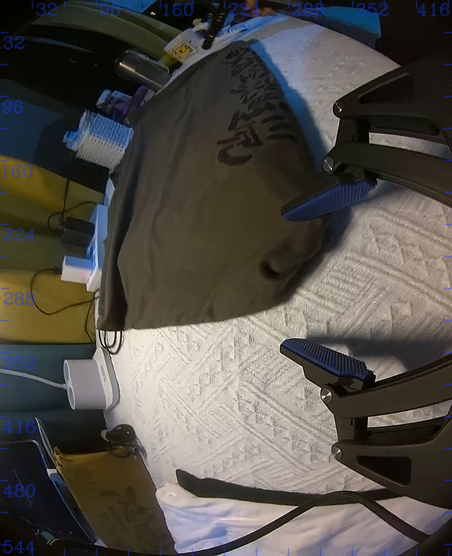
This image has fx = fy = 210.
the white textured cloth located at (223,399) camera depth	15 centimetres.
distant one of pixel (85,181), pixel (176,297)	Pixel (85,181).
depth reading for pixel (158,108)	29 centimetres.
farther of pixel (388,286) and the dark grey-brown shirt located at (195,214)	The dark grey-brown shirt located at (195,214).
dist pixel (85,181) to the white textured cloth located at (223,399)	53 centimetres.
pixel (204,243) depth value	16 centimetres.
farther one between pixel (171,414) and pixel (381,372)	Pixel (171,414).
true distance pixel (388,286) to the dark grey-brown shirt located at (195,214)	15 centimetres.
